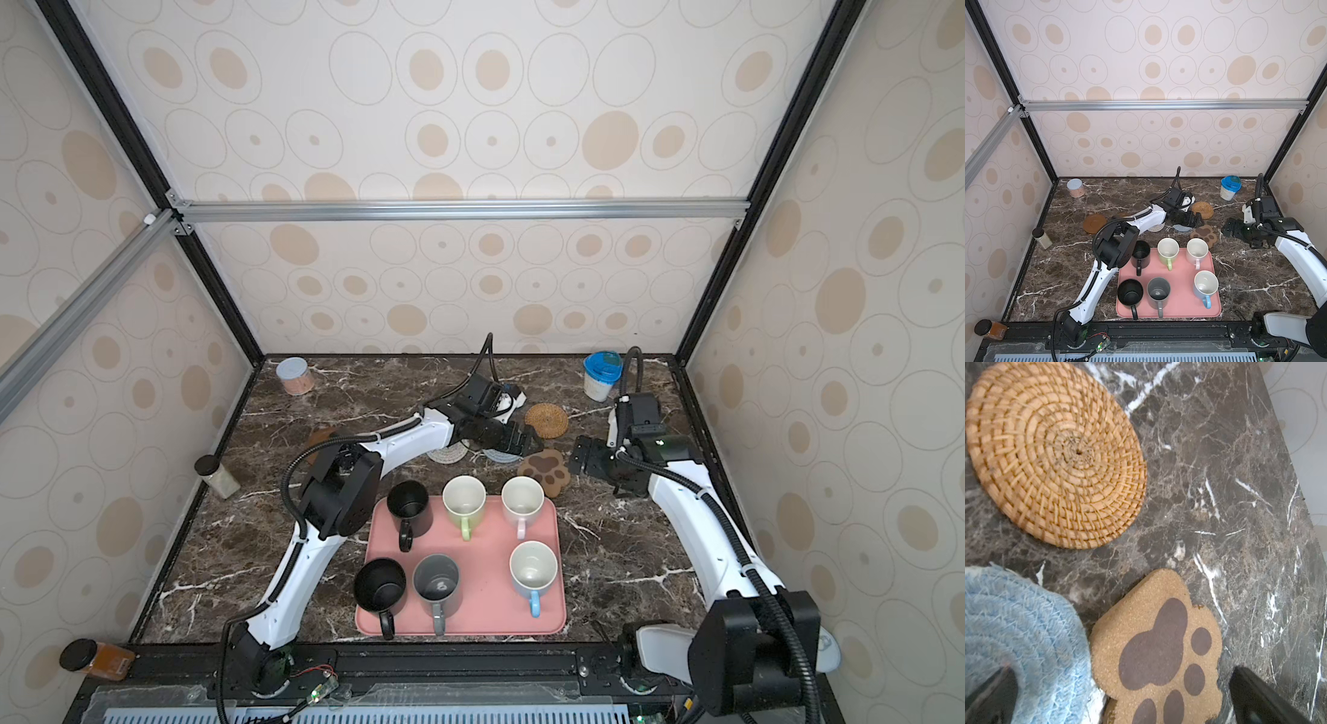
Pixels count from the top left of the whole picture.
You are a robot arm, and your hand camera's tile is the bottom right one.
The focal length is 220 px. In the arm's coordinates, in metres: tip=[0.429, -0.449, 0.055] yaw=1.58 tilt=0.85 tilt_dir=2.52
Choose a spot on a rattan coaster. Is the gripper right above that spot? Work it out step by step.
Rattan coaster: at (1055, 452)
Going straight down, the gripper lands at: (1094, 662)
Offset right in the picture ≈ -0.028 m
Offset up in the picture ≈ 0.108 m
Picture right, in the arm's axes = (cos(yaw), sin(yaw)) = (cos(1.58), sin(1.58)) = (-0.009, 1.000)
Picture up, in the arm's axes = (-sin(yaw), cos(yaw)) = (-1.000, -0.009)
Move = offset right × picture right + offset up × picture up = -0.028 × (-0.009, 1.000) + 0.108 × (-1.000, -0.009) = (-0.108, -0.029) m
Goal = tip + move = (0.429, -0.449) + (-0.108, -0.029) = (0.321, -0.478) m
Distance to move = √((-0.108)² + (-0.029)²) = 0.112 m
Lined up (within 0.02 m)? 0.112 ≥ 0.02, so no
